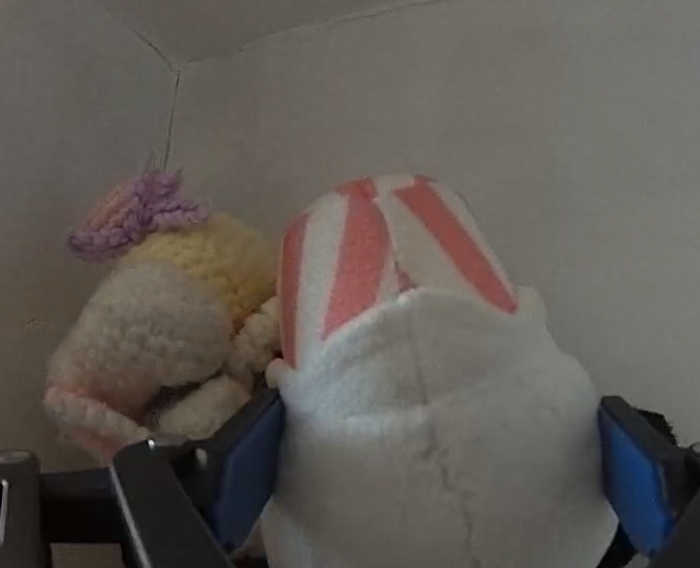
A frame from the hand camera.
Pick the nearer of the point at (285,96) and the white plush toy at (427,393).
The white plush toy at (427,393)
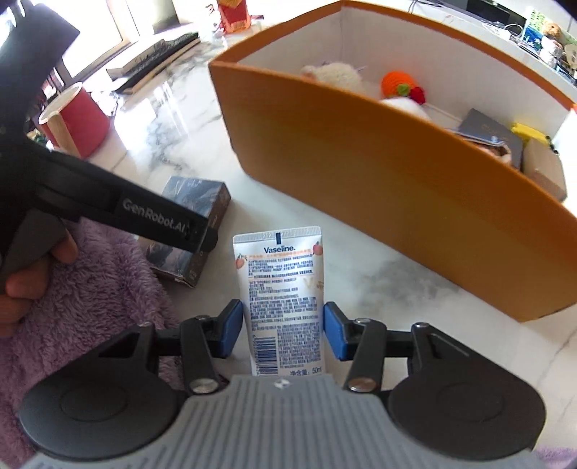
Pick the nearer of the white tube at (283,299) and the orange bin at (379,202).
The white tube
